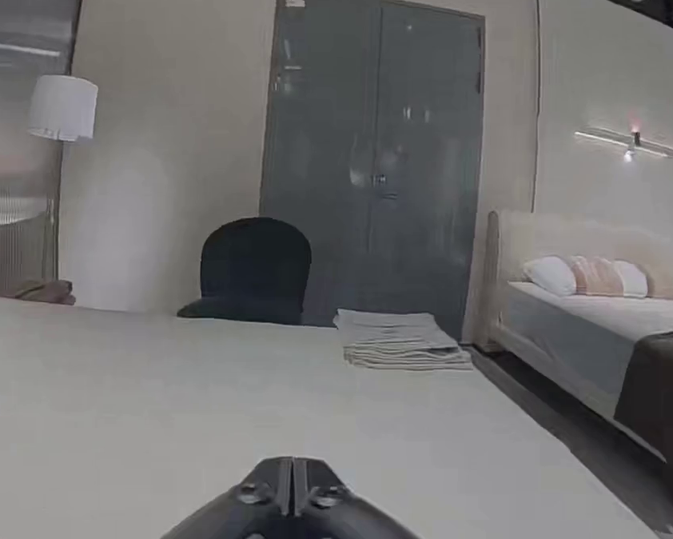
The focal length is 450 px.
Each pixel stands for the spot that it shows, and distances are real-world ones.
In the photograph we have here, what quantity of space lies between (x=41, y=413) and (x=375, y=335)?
799 mm

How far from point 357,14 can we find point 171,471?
9.574 ft

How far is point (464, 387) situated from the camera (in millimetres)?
936

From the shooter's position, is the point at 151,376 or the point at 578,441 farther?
the point at 578,441

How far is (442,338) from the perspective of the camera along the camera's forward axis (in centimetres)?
113.5

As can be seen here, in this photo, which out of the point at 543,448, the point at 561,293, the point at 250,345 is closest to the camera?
the point at 543,448

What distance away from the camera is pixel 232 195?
273.7 cm

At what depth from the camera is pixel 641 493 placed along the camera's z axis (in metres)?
1.29

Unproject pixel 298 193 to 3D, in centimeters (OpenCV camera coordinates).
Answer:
(-23.5, -47.2, 280.2)

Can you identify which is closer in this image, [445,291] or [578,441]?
[578,441]

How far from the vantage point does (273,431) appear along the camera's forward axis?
26.66 inches

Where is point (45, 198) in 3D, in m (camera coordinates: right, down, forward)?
(-1.785, -0.439, 2.402)

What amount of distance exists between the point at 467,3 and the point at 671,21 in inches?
83.68

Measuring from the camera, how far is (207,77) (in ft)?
8.59

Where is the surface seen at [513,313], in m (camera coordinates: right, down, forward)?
(1.063, 0.265, 2.595)

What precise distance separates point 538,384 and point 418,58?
215.0 cm

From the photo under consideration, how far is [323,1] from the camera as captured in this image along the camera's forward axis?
264.3 centimetres

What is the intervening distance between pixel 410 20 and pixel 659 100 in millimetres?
2218

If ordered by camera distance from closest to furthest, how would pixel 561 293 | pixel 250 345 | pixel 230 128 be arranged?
pixel 250 345
pixel 561 293
pixel 230 128

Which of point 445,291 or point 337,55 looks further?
point 445,291

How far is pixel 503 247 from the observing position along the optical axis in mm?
2786

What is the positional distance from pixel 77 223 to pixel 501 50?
10.141 feet

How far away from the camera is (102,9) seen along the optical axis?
8.040 ft
